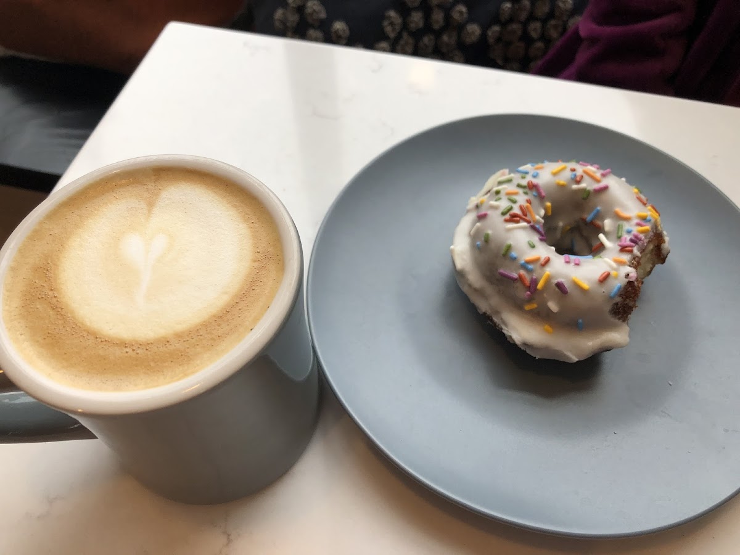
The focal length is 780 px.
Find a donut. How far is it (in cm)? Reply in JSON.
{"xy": [558, 256], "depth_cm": 31.2}
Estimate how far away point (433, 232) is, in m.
0.34
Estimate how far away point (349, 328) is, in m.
0.30
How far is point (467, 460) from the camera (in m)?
0.27
